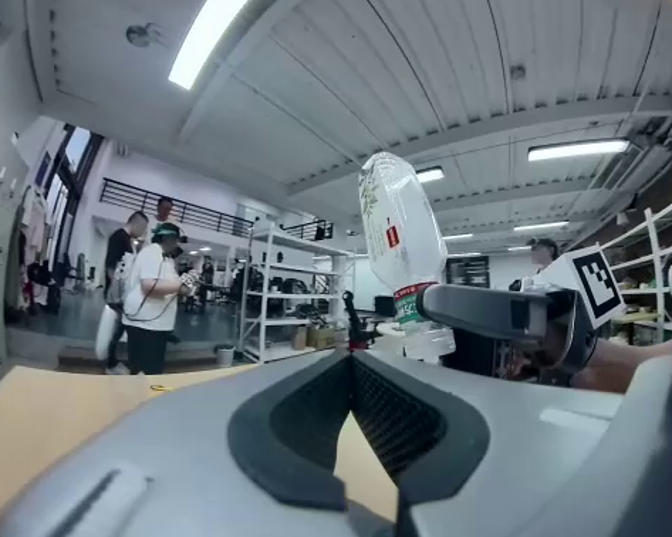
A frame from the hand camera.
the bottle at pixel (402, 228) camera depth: 0.17 meters
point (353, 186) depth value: 3.53 meters
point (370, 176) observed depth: 0.20 meters
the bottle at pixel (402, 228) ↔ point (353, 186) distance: 3.64 meters
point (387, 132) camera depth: 2.14 meters
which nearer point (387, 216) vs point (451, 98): Point (387, 216)
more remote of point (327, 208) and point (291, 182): Point (327, 208)
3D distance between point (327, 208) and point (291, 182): 1.05 meters
